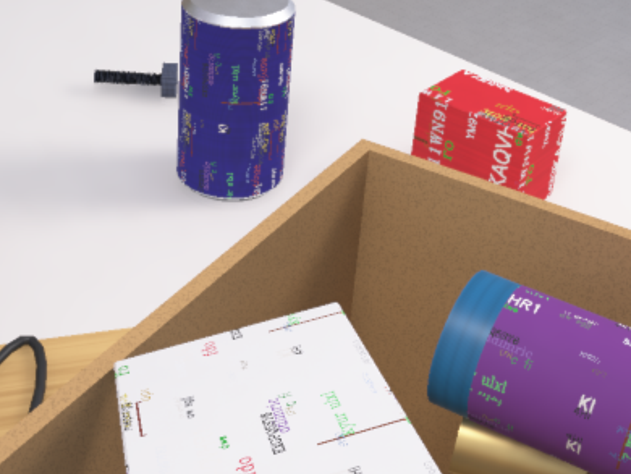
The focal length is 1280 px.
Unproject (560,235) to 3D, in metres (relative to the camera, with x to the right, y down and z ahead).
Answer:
(0.091, 0.000, 0.471)

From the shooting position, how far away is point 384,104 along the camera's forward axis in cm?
90.8

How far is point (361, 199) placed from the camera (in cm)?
50.8

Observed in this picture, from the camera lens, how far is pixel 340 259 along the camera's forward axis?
0.51m

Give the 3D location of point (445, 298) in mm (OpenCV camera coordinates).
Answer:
(52, 25, 512)

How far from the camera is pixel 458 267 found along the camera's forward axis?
50.1 centimetres

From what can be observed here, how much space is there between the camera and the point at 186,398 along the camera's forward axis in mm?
346

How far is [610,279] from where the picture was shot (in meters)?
0.47

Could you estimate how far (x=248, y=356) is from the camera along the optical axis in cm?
36.3

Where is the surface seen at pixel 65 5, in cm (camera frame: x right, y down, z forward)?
(-19.6, -18.2, 100.7)

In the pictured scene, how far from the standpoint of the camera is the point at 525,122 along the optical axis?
2.511 ft

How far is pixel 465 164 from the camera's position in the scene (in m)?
0.79
